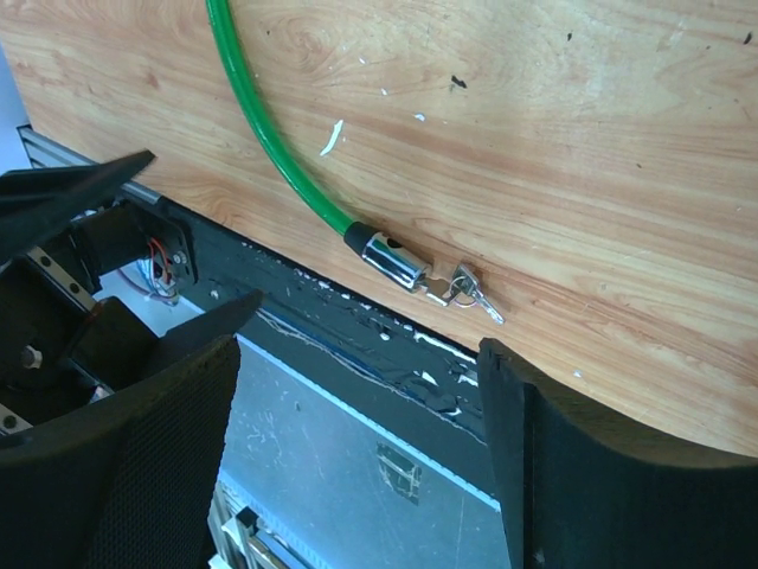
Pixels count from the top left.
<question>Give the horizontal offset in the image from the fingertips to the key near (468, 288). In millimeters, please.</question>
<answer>58 millimeters to the right</answer>
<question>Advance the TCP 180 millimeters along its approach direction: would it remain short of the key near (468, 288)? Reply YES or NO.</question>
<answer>NO</answer>
